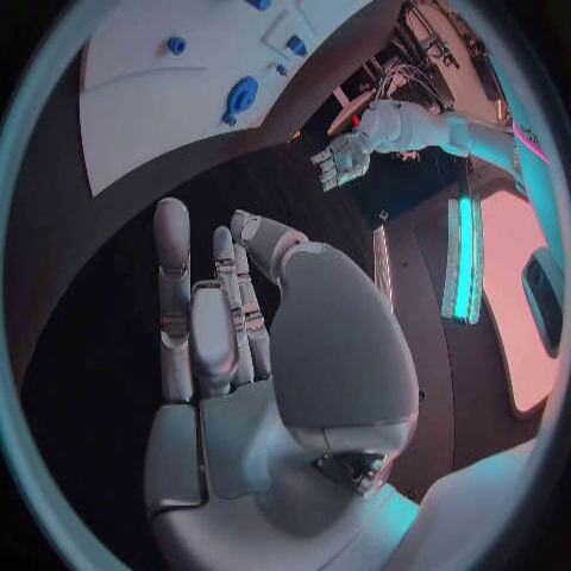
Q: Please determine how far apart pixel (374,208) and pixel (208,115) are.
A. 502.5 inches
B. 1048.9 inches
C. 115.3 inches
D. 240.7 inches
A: C
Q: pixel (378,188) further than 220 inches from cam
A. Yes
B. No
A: B
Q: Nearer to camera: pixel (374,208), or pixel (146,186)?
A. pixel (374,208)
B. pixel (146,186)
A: B
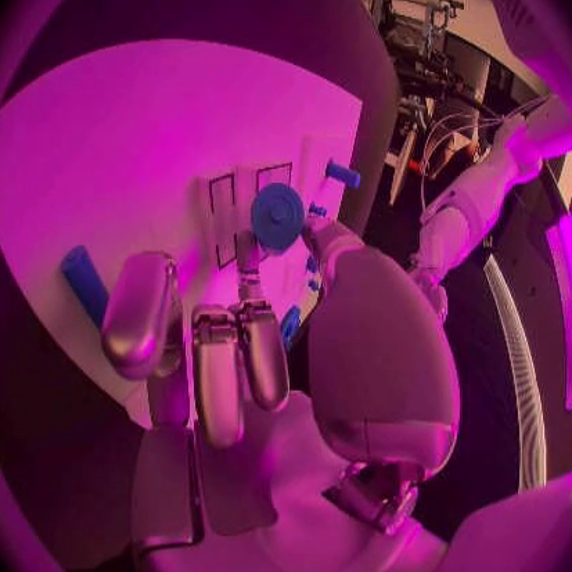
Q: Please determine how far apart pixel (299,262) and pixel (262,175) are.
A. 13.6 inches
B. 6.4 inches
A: B
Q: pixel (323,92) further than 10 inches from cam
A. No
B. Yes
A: A
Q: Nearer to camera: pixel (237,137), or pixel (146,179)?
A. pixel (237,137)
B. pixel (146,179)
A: B
